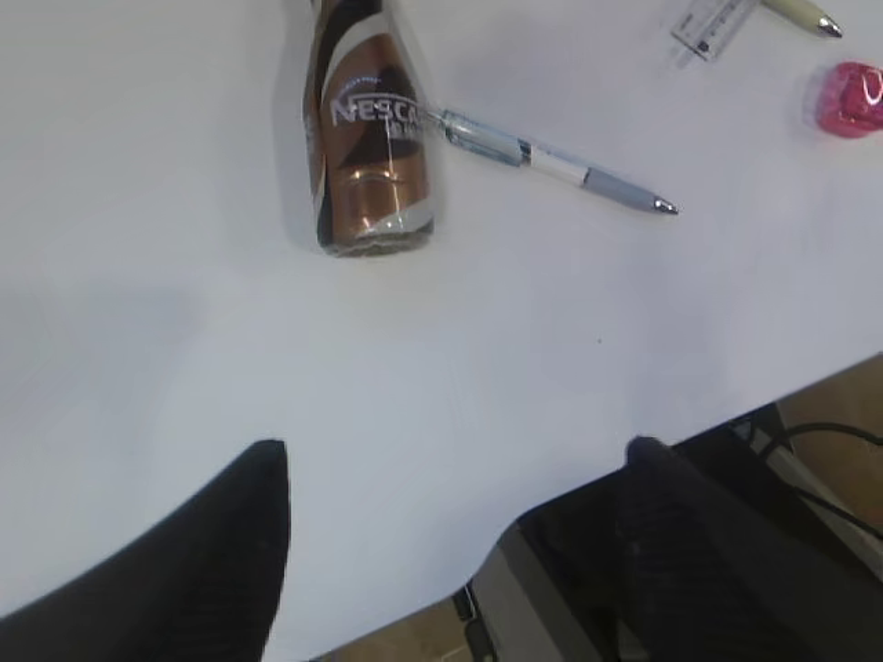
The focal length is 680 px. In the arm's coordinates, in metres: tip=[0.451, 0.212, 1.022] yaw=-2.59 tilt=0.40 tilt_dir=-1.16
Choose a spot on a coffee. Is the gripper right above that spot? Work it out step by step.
Coffee: pixel (367, 131)
Spot straight below the gripper: (420, 378)
Gap right in the image ≈ -0.027 m
Gap up in the image ≈ 0.118 m
Image right, in the arm's axes = (cos(yaw), sin(yaw)) = (cos(-2.59), sin(-2.59)) = (-0.852, -0.524)
Image up, in the arm's axes = (-sin(yaw), cos(yaw)) = (0.524, -0.852)
Move = gap right × image right + gap up × image up = -0.027 × (-0.852, -0.524) + 0.118 × (0.524, -0.852) = (0.085, -0.086) m
Goal = tip + move = (0.451, 0.212) + (0.085, -0.086) = (0.536, 0.126) m
Length of the move = √(0.085² + (-0.086)²) = 0.121 m
Lined up (within 0.02 m)? 0.121 ≥ 0.02, so no
